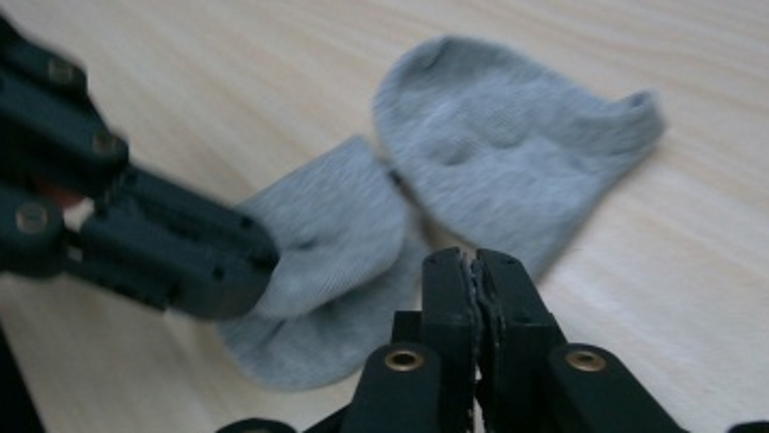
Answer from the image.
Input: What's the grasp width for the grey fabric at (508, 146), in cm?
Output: 9.2 centimeters.
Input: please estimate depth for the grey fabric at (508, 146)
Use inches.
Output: 6.8 inches.
